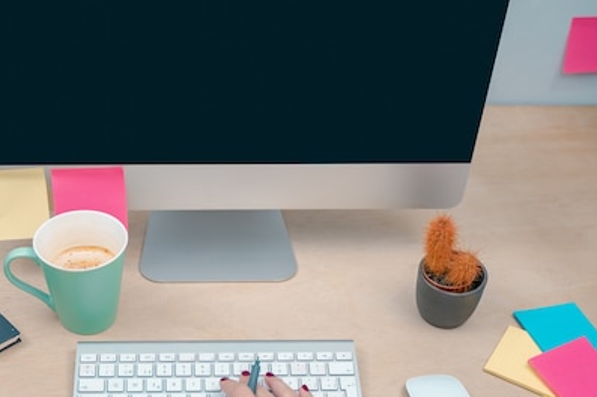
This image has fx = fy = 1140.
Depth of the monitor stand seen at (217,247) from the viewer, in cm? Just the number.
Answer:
125.0
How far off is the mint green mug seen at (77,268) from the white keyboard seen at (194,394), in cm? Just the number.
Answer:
17.3
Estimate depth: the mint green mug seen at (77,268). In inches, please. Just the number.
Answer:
44.5
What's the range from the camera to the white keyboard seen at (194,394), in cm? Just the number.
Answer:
108.8
